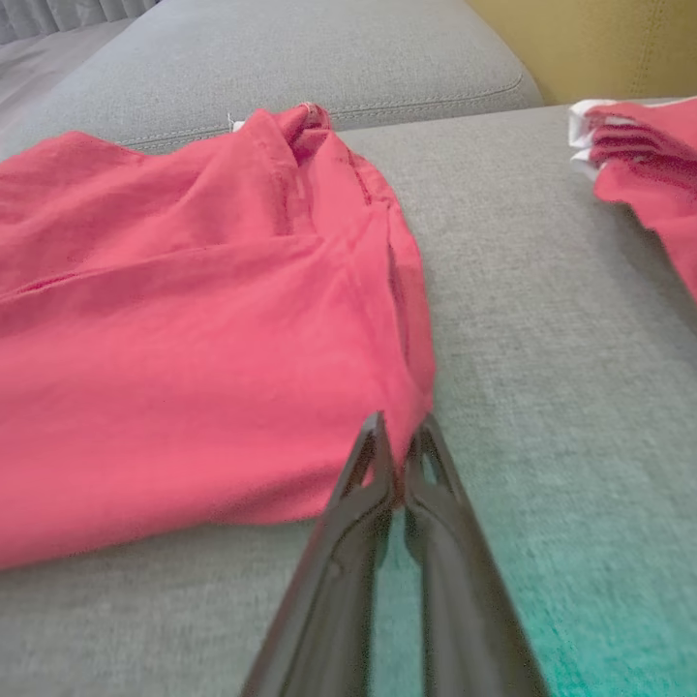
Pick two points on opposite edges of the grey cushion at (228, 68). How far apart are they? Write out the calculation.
True span ~ 48.1 cm
Opposite edges: (52, 90), (496, 35)
Span in the image = sqrt((496 - 52)**2 + (90 - 35)**2) = 447 px
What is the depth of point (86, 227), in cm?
17.8
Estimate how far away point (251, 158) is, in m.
0.195
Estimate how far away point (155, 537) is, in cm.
10.7
